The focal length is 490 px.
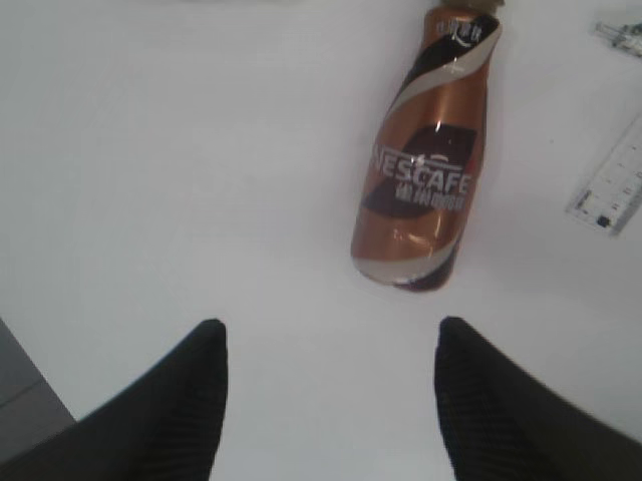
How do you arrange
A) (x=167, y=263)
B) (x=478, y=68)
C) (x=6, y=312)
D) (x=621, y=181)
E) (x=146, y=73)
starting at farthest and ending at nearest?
(x=6, y=312) > (x=167, y=263) > (x=146, y=73) > (x=621, y=181) > (x=478, y=68)

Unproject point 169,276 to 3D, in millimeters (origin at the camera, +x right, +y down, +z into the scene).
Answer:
(-115, 39, 372)

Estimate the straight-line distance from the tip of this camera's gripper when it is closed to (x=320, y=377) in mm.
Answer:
245

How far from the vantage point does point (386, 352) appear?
1.090 feet

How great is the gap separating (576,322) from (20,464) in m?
0.294

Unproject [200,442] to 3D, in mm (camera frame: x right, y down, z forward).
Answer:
(-24, 43, 99)

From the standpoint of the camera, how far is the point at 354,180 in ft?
1.018

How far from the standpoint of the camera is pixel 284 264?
0.340 m

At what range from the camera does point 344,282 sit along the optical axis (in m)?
0.329

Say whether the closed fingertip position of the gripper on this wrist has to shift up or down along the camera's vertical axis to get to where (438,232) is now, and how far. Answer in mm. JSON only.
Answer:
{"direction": "up", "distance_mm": 27}

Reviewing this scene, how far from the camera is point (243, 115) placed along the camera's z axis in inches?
12.71

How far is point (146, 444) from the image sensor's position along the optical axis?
0.234 feet

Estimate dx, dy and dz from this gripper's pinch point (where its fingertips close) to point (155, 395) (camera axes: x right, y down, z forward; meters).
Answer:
(-0.030, -0.003, -0.037)

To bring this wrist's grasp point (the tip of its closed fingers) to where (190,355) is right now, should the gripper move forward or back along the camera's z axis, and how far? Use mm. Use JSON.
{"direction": "back", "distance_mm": 23}

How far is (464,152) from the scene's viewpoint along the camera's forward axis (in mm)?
239

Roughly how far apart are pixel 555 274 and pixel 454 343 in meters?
0.213

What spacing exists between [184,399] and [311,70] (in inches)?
9.77

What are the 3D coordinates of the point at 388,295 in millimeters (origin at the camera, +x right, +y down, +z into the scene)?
(43, 46, 322)

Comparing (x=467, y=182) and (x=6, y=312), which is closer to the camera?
(x=467, y=182)

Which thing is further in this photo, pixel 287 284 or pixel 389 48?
pixel 287 284

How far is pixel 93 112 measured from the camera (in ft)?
1.174

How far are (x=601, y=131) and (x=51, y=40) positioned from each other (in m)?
0.361

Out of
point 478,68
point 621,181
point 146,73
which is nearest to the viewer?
point 478,68

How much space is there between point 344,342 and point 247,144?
15.0 cm

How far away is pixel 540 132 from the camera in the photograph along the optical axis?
10.70 inches

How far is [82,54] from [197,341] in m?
0.318
